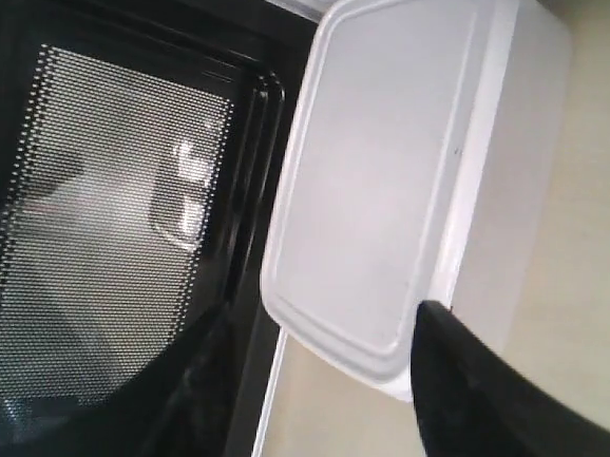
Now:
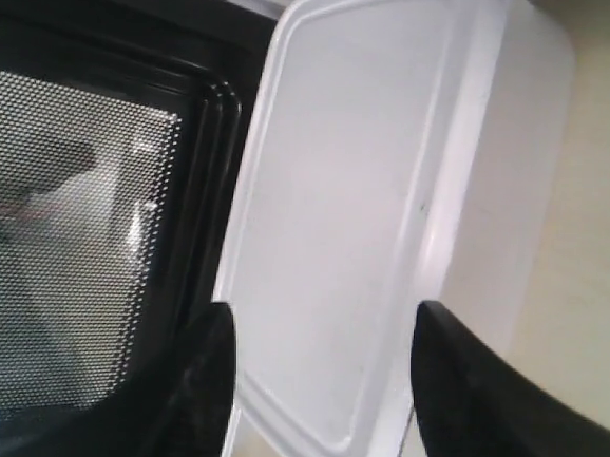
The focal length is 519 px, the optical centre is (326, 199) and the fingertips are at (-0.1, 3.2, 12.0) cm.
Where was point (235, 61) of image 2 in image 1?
[281, 56]
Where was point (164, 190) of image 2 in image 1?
[217, 170]
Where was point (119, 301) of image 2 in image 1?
[167, 281]
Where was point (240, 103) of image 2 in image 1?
[283, 90]
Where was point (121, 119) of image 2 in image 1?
[182, 102]
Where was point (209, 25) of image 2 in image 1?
[260, 24]
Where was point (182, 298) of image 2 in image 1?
[228, 270]
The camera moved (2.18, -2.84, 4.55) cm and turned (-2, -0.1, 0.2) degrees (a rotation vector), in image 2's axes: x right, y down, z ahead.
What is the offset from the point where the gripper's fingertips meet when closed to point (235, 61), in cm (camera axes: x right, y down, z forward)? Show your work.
Match in image 1: (281, 56)
Lens distortion: small
With the camera's turn undone = (281, 56) rotated by (2, 0.1, -0.2) degrees = (281, 36)
Shift in x = 281 - 235 = 46 px
Pixels from centre = 281 - 326 = -45 px
Depth = (focal length * move right - pixels from centre * move ahead) / shift = (519 * 2.18 - (-45) * 4.55) / 46 = (1131.42 - (-204.75)) / 46 = 1336.17 / 46 = 29.0 cm
Right of the camera = (x - centre x) * depth / focal length = (235 - 326) * 29.0 / 519 = -5.1 cm
Down from the camera = (y - centre y) * depth / focal length = (61 - 199) * 29.0 / 519 = -7.7 cm
From the fingertips = (right, down, depth) - fingertips = (-5.1, -7.7, 29.0) - (-0.1, 3.2, 12.0) = (-5.0, -10.9, 17.0) cm
Would closing now pinch that exact spot? no
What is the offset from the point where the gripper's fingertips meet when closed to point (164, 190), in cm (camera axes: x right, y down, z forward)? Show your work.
Match in image 1: (217, 170)
Lens distortion: small
With the camera's turn undone = (217, 170) rotated by (2, 0.1, -0.2) degrees = (218, 152)
Shift in x = 218 - 164 = 54 px
Pixels from centre = 218 - 326 = -108 px
Depth = (focal length * move right - pixels from centre * move ahead) / shift = (519 * 2.18 - (-108) * 4.55) / 54 = (1131.42 - (-491.4)) / 54 = 1622.82 / 54 = 30.1 cm
Right of the camera = (x - centre x) * depth / focal length = (164 - 326) * 30.1 / 519 = -9.4 cm
Down from the camera = (y - centre y) * depth / focal length = (190 - 199) * 30.1 / 519 = -0.5 cm
From the fingertips = (right, down, depth) - fingertips = (-9.4, -0.5, 30.1) - (-0.1, 3.2, 12.0) = (-9.3, -3.7, 18.1) cm
Would closing now pinch that exact spot? no
